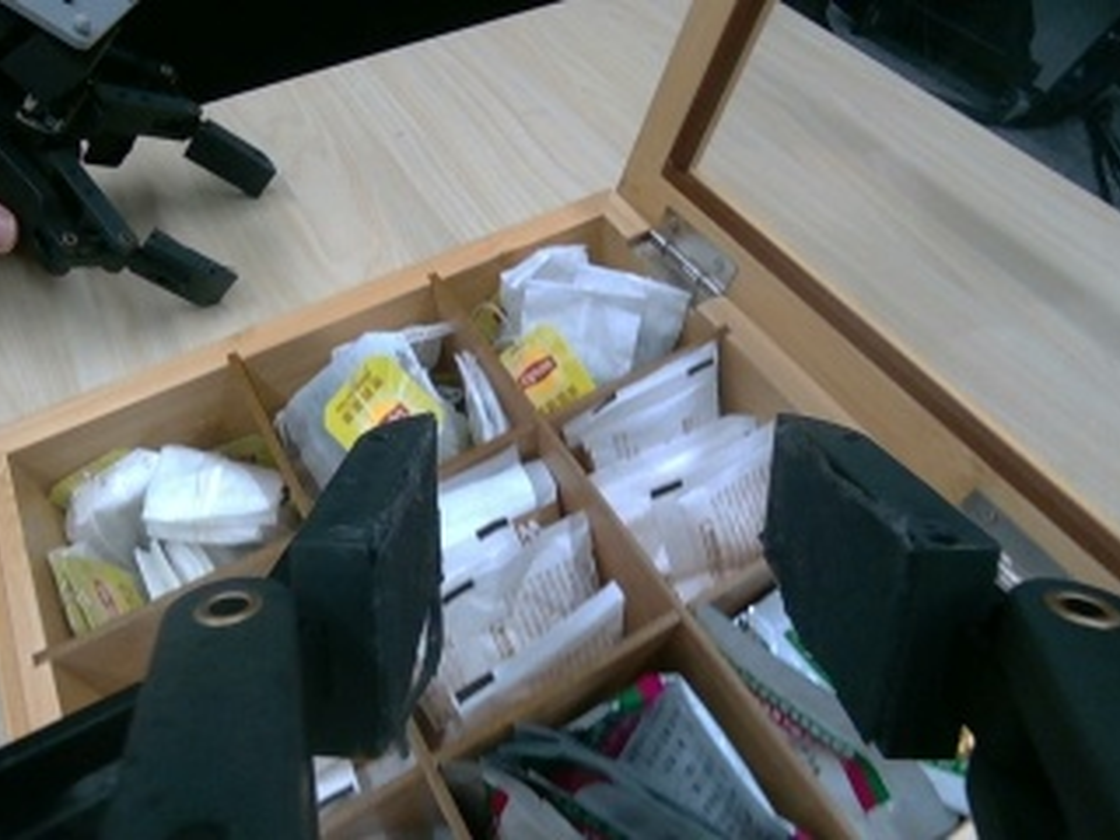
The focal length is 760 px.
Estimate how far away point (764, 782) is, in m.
0.173
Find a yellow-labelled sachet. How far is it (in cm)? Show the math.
Location: (383, 393)
Endpoints: (349, 446), (414, 382)
Size in the image = sqrt((414 - 349)^2 + (446 - 382)^2) = 91 px
True size ≈ 2.7 cm
Distance = focal length * true size / size in the image = 760 * 2.7 / 91 = 22.5 cm
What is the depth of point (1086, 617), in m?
0.066
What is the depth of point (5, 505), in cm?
20.5
